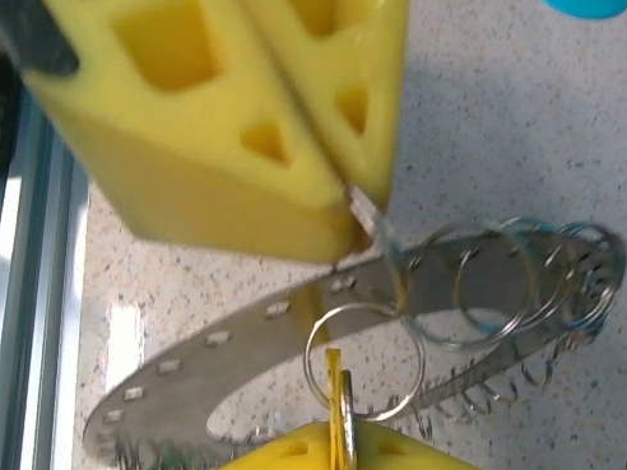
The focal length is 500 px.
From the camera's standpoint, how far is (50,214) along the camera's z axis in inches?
11.81

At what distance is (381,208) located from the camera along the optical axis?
64mm

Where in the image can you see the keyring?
(205, 362)

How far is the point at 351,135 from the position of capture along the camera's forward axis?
6.2 centimetres

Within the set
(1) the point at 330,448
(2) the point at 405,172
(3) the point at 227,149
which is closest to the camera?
(3) the point at 227,149

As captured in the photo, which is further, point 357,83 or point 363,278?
point 363,278

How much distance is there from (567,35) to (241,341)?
36.1 centimetres

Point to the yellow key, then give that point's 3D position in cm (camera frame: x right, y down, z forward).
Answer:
(343,413), at (0.5, 2.8, 7.7)

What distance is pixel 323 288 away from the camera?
99mm

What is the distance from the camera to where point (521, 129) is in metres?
0.315

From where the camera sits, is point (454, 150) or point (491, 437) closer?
point (491, 437)

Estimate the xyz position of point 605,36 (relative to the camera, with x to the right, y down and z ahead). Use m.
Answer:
(0.211, -0.143, 0.355)

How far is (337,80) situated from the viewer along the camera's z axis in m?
0.062

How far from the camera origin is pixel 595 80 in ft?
1.097

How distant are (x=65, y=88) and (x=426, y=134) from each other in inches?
11.15

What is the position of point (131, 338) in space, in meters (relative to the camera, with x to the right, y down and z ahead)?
(-0.093, 0.053, 0.256)

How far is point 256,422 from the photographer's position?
0.234m

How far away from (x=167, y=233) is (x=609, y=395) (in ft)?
0.807

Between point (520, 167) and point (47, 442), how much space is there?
11.65 inches
